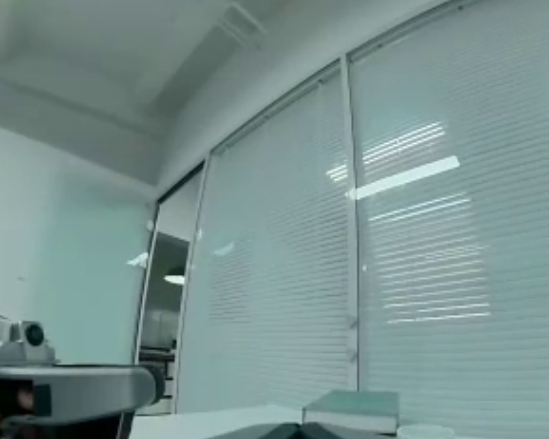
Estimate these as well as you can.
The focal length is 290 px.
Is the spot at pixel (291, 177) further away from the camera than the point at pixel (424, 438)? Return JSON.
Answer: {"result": true}
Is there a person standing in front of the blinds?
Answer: No, nobody is there.
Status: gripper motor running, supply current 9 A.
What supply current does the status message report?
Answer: 9 A
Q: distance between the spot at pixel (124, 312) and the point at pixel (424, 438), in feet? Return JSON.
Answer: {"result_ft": 7.4}
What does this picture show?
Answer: It shows an indoor room seen from a low angle, with tall glass panels covered by pale blinds, a white surface with a green book-like object on it, and some equipment at the left.
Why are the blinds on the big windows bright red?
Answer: The blinds aren't red; they look pale and whitish.
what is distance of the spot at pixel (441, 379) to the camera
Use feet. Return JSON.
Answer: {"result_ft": 1.8}
